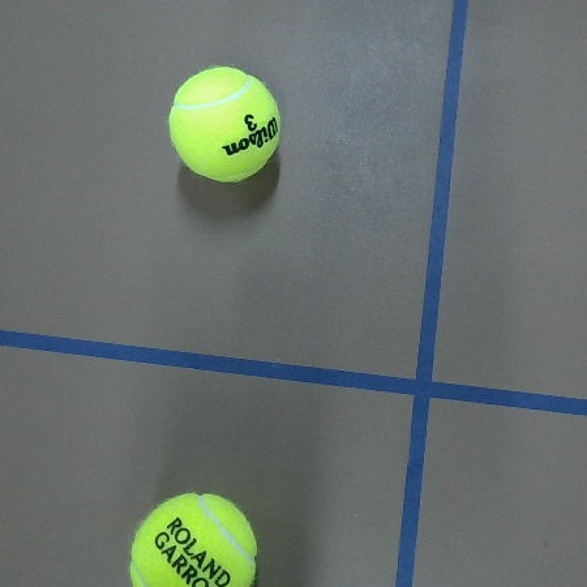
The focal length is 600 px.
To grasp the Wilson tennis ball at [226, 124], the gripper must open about 0.068 metres.
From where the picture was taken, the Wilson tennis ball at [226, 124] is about 0.352 metres away.
